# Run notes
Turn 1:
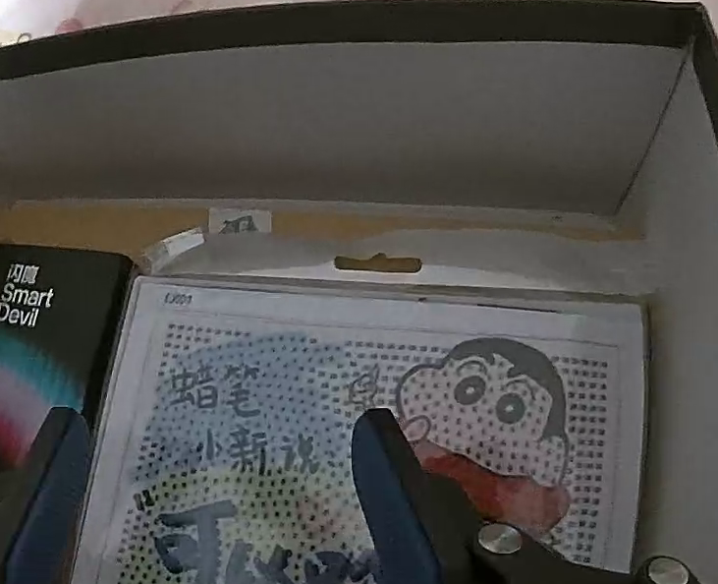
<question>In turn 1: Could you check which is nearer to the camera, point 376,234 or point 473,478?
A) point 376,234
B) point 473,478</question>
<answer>B) point 473,478</answer>
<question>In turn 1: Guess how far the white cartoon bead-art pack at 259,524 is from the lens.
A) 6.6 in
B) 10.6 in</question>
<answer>A) 6.6 in</answer>
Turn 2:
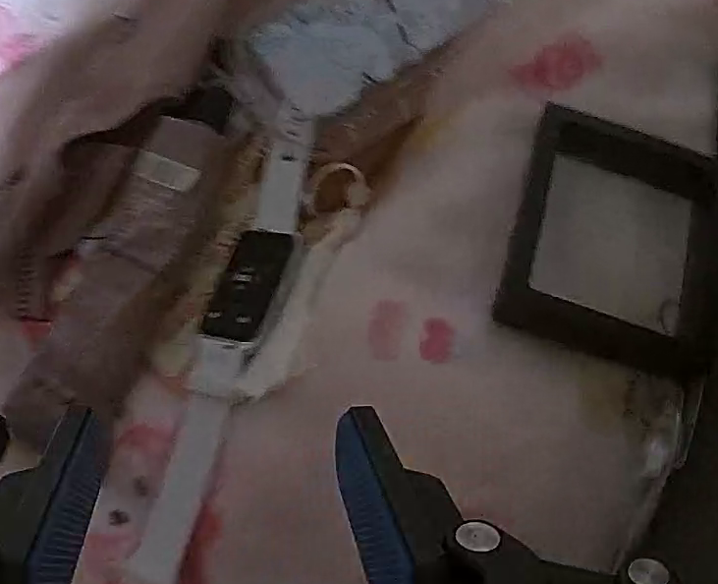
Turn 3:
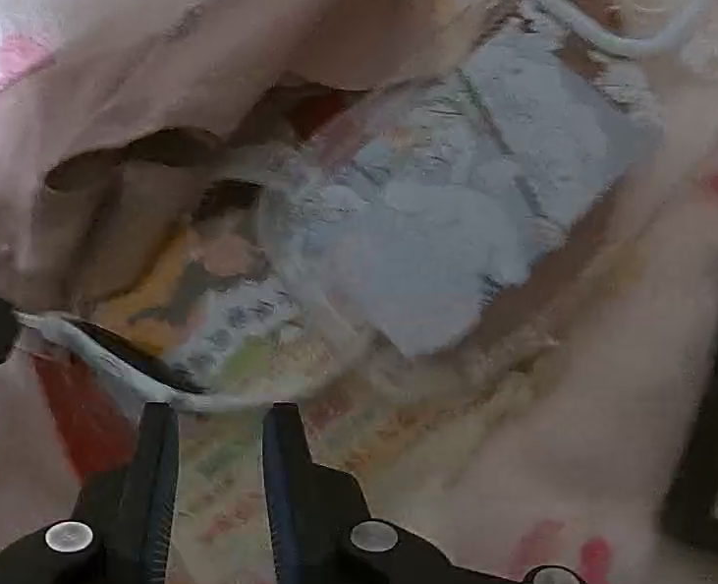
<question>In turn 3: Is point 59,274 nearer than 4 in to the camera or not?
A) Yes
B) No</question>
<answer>B) No</answer>
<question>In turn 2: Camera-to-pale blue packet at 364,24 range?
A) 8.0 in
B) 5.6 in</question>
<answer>A) 8.0 in</answer>
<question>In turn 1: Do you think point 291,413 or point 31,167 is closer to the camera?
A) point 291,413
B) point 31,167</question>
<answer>A) point 291,413</answer>
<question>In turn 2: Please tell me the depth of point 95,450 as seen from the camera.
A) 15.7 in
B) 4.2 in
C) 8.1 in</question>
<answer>B) 4.2 in</answer>
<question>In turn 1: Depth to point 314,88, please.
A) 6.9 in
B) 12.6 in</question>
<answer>A) 6.9 in</answer>
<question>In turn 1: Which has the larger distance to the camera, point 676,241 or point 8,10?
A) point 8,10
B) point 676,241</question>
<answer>A) point 8,10</answer>
